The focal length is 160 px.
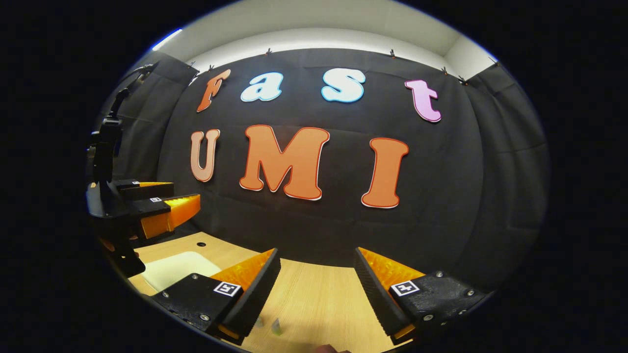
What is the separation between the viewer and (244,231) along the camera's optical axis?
2.175 ft

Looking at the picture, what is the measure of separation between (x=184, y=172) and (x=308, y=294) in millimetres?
945

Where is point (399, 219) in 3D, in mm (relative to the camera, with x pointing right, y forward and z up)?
(337, 557, -179)

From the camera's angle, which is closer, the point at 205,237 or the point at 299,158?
the point at 299,158

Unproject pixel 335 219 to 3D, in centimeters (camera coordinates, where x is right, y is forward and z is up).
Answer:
(7.4, 58.8, -17.0)

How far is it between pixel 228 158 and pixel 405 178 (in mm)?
749

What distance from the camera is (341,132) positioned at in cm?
55.1

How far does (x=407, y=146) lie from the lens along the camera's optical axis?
0.52m

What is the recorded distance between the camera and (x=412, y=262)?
0.56 meters

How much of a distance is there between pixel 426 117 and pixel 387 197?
1.415ft

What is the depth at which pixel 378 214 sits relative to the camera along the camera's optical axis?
0.56 metres

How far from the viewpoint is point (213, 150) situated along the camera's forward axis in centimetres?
63.0

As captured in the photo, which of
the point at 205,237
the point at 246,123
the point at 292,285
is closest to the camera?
the point at 292,285

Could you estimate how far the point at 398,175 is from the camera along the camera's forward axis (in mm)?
540

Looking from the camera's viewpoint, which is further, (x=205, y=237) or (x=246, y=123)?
(x=205, y=237)

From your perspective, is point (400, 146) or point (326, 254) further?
point (326, 254)

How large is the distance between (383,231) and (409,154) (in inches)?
14.33

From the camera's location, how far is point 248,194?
627 mm

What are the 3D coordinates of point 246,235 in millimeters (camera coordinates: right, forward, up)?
(-335, 666, -299)

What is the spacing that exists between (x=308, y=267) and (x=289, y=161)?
0.54m

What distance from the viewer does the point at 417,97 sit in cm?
49.2

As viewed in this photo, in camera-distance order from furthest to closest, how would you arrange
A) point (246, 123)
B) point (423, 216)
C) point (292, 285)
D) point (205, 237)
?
point (205, 237) → point (246, 123) → point (423, 216) → point (292, 285)

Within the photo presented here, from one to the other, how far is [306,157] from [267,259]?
1.580 ft
